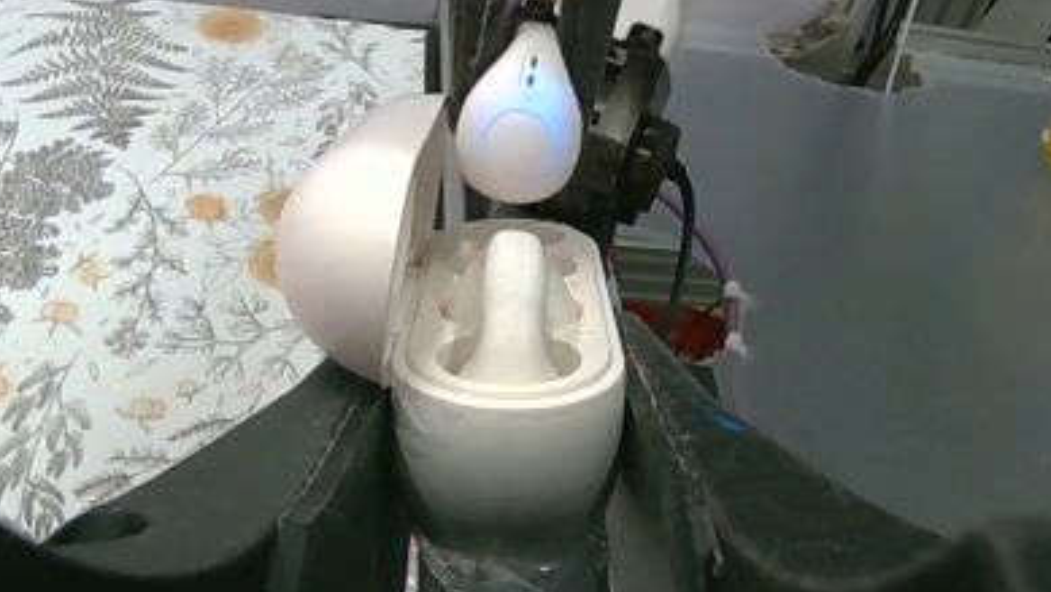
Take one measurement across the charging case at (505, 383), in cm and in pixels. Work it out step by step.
Actual size ~ 4.7 cm
Endpoints: (356, 127), (587, 524)
Size in pixels = sqrt((587 - 356)**2 + (524 - 127)**2) = 459 px
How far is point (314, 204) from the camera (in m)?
0.104
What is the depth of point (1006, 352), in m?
0.559
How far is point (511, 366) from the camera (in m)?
0.100
